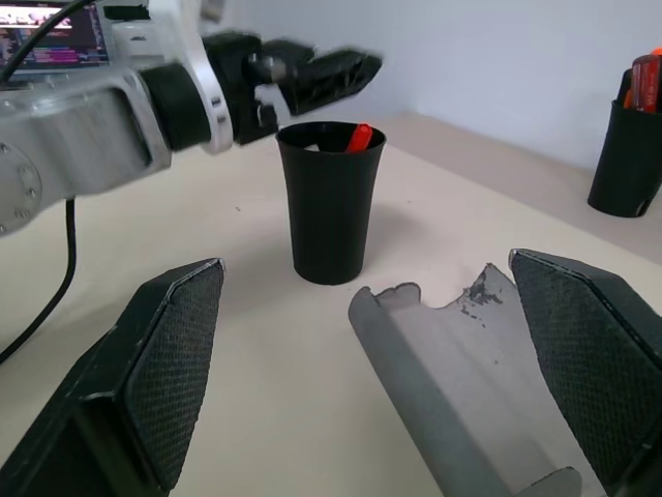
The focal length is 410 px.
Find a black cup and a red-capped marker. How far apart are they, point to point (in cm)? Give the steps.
Black cup: pixel (329, 212), depth ≈ 28.2 cm
Red-capped marker: pixel (362, 137), depth ≈ 25.1 cm
Difference in the image plane ≈ 4.8 cm
Depth difference = 28.2 − 25.1 = 3.1 cm
Distance = √(difference in the image plane² + depth difference²) = √(4.8² + 3.1²) = 5.7 cm
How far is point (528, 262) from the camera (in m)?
0.09
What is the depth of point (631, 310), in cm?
6.6
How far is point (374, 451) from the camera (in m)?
0.20
